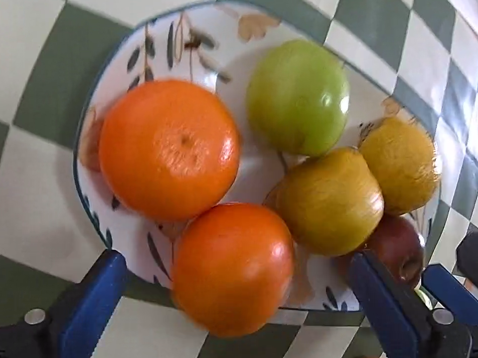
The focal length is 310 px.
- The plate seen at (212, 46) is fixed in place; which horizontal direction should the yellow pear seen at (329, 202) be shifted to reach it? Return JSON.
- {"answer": "left"}
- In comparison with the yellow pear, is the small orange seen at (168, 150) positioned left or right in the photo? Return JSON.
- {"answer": "left"}
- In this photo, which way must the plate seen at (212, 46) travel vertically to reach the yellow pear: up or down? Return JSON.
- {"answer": "down"}
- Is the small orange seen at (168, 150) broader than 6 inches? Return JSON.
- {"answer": false}
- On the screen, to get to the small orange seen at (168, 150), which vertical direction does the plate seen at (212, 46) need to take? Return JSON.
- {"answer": "down"}
